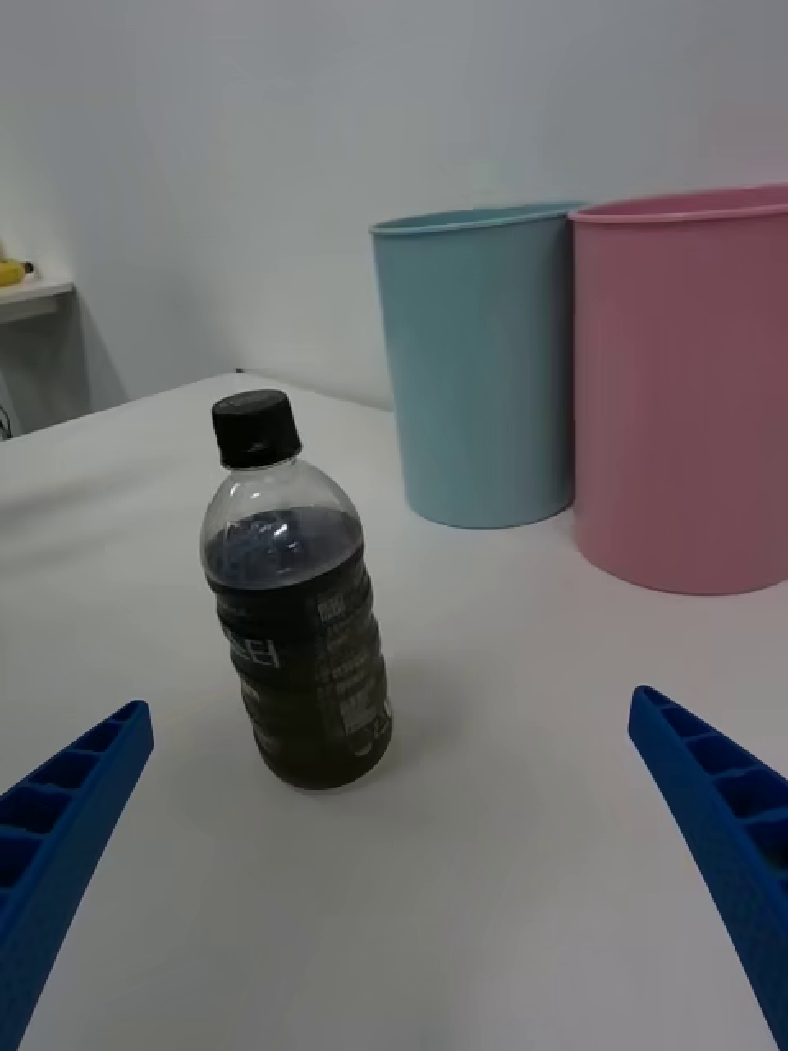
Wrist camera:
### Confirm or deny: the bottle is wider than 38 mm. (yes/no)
yes

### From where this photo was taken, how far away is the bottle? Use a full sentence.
From the lens, the bottle is about 251 mm away.

